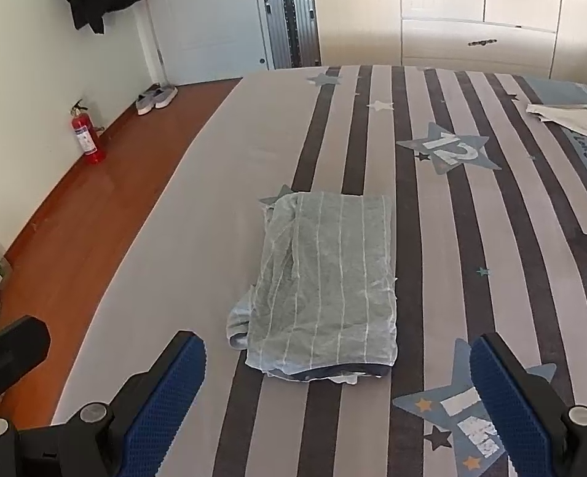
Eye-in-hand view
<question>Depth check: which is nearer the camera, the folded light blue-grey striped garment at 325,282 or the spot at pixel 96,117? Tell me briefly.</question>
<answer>the folded light blue-grey striped garment at 325,282</answer>
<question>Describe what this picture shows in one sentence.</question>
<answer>A folded grey striped garment lies on a bed with a striped, star-patterned cover, with dark gripper fingers at the bottom of the view and a reddish-brown floor to the left.</answer>
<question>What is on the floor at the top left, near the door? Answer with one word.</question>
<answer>Shoes</answer>
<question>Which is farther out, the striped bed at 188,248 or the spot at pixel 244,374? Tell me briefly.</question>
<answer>The striped bed at 188,248 is more distant.</answer>
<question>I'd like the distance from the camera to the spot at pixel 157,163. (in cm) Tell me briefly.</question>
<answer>Estimated at 174.7cm.</answer>
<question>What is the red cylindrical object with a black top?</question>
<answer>A fire extinguisher</answer>
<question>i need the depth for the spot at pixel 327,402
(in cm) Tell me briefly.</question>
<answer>43.7cm, roughly.</answer>
